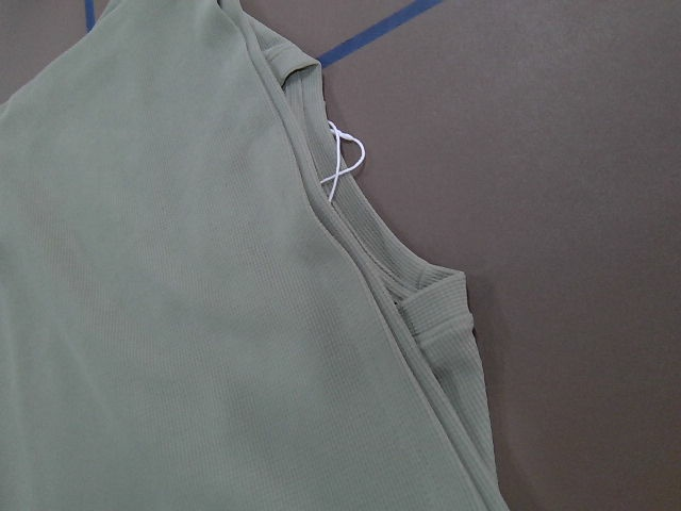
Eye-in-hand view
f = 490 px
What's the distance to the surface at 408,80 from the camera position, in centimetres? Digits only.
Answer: 27.5
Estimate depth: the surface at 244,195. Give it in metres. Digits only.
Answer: 0.300
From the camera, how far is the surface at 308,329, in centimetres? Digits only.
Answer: 26.0
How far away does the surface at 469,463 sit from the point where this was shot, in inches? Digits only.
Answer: 8.3
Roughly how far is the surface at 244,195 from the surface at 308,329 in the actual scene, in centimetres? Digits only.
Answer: 9.6
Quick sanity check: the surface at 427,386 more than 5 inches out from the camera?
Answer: Yep
